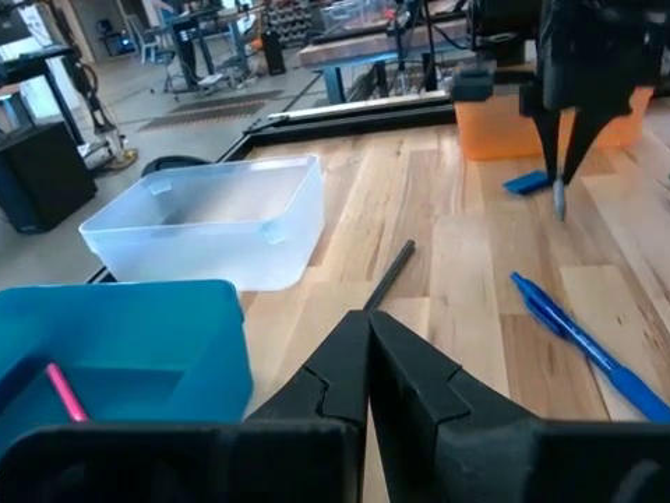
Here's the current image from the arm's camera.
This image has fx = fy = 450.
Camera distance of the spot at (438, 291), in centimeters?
32.0 cm
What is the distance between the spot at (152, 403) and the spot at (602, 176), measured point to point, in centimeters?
41.7 cm
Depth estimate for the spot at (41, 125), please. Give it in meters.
3.135 m
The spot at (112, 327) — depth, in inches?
11.6 in
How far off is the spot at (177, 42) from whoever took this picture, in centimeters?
491.0 cm
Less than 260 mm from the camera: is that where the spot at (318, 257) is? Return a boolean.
False
